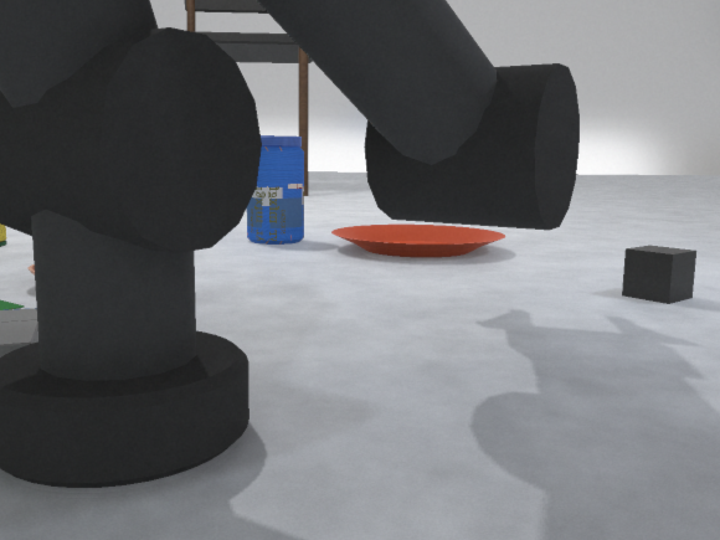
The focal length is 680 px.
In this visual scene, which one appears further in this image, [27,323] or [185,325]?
[27,323]

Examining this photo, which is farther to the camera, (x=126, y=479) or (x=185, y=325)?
(x=185, y=325)

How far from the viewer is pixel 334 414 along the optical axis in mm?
330

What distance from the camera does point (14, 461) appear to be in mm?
252

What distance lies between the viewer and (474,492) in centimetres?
25.6

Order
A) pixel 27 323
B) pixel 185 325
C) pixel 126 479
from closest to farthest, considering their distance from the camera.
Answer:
pixel 126 479 < pixel 185 325 < pixel 27 323

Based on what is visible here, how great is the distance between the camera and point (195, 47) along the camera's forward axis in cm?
25.6

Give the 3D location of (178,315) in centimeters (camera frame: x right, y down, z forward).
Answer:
(-7.5, 1.9, 28.1)

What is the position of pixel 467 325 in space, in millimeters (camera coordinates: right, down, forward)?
(79, 41, 505)

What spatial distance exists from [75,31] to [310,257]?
1.956ft

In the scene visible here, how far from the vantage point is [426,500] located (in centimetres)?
24.9

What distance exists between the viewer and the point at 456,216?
0.364m

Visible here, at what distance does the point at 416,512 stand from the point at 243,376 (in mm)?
95

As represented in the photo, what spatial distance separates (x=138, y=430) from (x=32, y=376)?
0.054 metres

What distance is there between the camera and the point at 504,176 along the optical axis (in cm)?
32.8

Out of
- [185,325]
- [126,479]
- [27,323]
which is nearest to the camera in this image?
[126,479]

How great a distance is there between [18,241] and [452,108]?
800 millimetres

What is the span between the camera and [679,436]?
311 mm

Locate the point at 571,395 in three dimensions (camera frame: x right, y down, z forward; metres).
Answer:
(0.111, 0.066, 0.361)

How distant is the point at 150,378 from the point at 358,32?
166 mm

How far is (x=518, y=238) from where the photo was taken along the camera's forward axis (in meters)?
1.040
